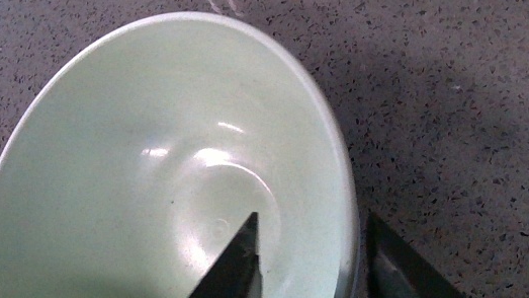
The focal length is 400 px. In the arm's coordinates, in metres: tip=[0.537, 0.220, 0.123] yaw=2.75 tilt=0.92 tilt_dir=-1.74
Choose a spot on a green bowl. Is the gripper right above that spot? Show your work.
Green bowl: pixel (184, 125)
Spot straight below the gripper: (338, 249)
Gap right in the image ≈ -0.061 m
Gap up in the image ≈ 0.050 m
Image right, in the arm's axes = (cos(yaw), sin(yaw)) = (cos(2.75), sin(2.75)) = (-0.924, 0.382)
Image up, in the arm's axes = (-sin(yaw), cos(yaw)) = (-0.382, -0.924)
Move = gap right * image right + gap up * image up = -0.061 * (-0.924, 0.382) + 0.050 * (-0.382, -0.924) = (0.037, -0.070) m
New position = tip + move = (0.537, 0.220) + (0.037, -0.070) = (0.574, 0.150) m
Length of the move = sqrt(0.037^2 + (-0.070)^2) = 0.079 m
Lined up (within 0.02 m)? 0.079 >= 0.02, so no
